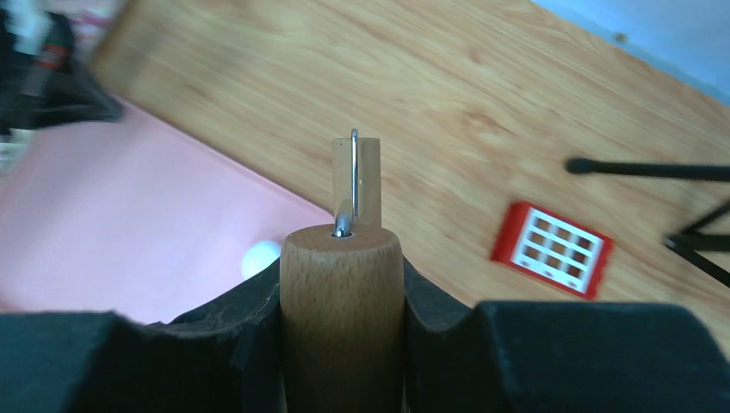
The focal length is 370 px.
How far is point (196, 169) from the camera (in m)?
0.359
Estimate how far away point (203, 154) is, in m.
0.361
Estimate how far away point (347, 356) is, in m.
0.093
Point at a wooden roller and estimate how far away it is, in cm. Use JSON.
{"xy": [341, 287], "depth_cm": 9.0}
